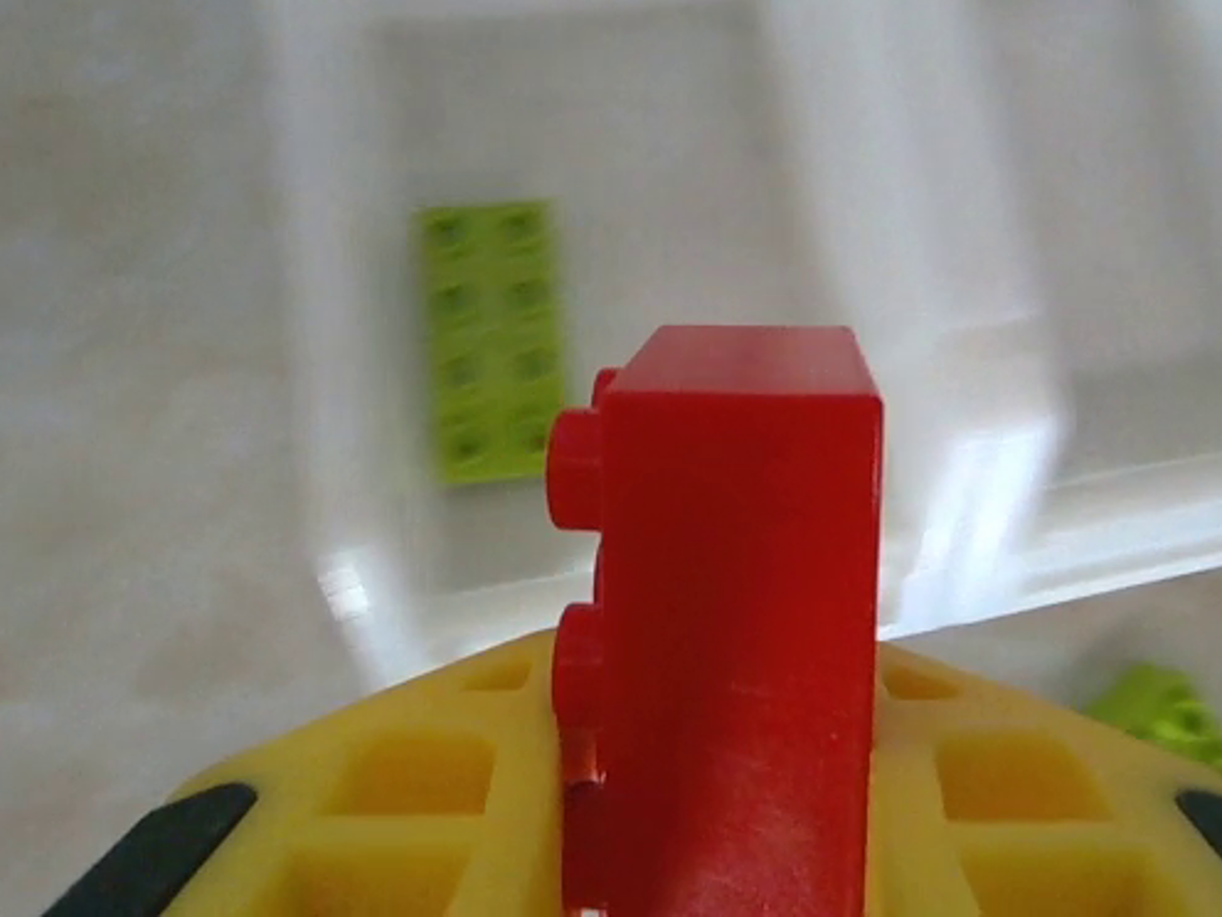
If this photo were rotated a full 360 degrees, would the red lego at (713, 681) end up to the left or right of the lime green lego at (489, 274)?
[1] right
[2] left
[1]
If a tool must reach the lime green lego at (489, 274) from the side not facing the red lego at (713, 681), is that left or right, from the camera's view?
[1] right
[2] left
[2]
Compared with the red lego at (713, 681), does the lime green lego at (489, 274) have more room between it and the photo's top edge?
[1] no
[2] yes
[1]
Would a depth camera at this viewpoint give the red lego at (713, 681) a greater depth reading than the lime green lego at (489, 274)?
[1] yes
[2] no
[2]
